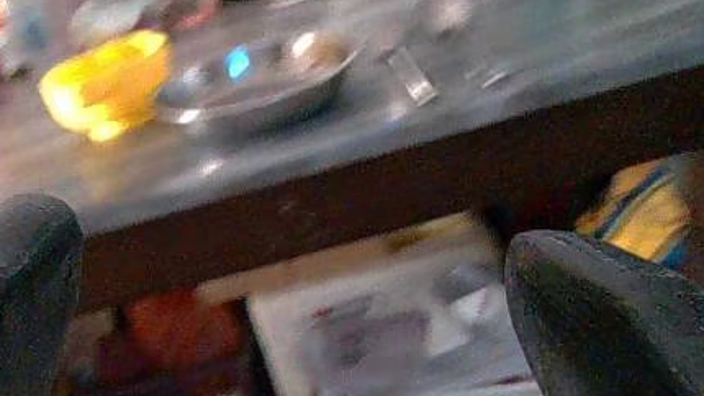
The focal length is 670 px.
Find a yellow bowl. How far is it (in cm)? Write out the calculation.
Pixel: (97, 94)
Edge pixels: (51, 115), (170, 63)
Size in the image = √((170 − 51)² + (115 − 63)²) = 130 px
Real size ≈ 10.3 cm
Depth = focal length × real size / size in the image = 670 × 10.3 / 130 = 53.1 cm
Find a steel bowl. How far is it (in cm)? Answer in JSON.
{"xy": [266, 100], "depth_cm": 43.6}
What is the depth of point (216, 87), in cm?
54.8
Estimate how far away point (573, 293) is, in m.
0.09
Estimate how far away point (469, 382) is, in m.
0.83
